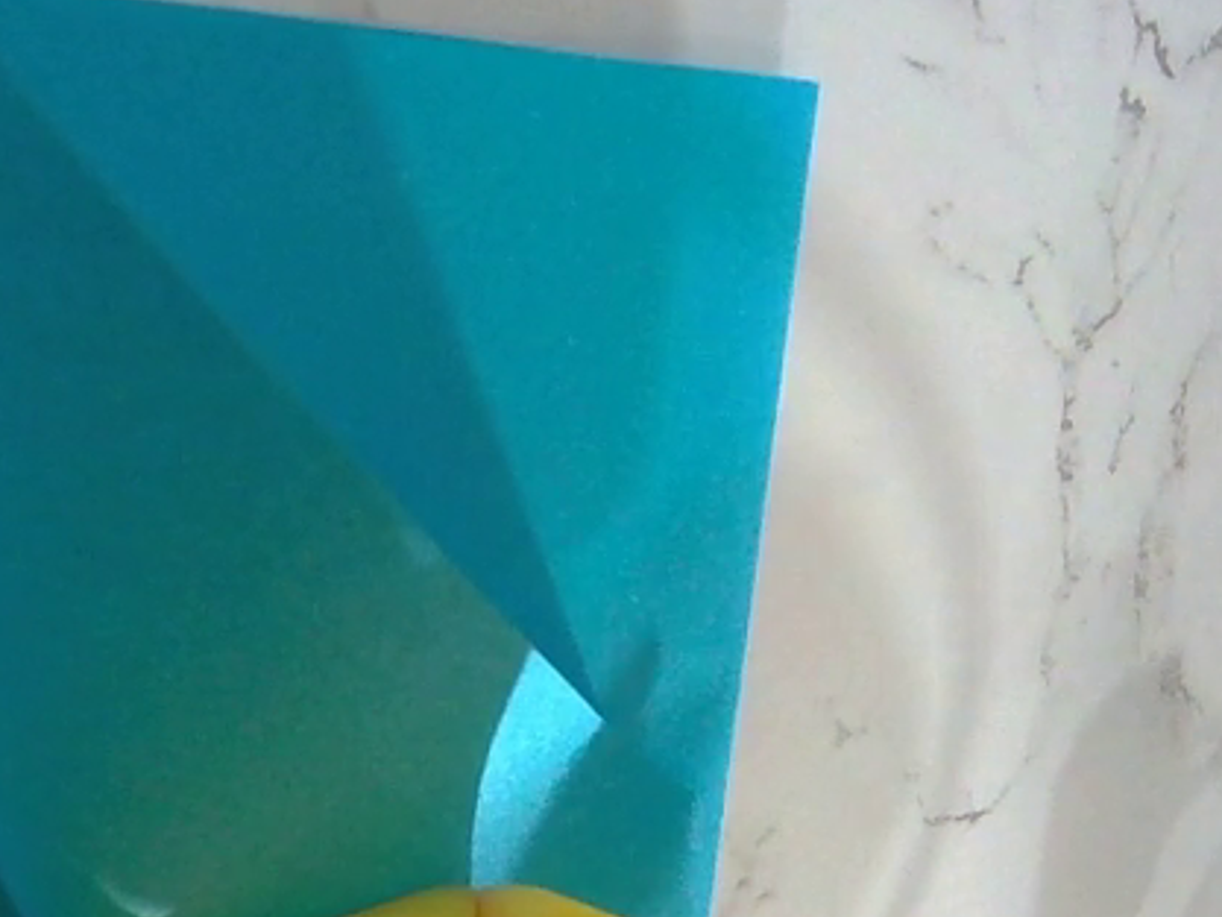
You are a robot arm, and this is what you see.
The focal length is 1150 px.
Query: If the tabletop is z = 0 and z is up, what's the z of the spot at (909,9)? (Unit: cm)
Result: 0.0 cm
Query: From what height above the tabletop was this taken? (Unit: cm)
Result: 5.9 cm
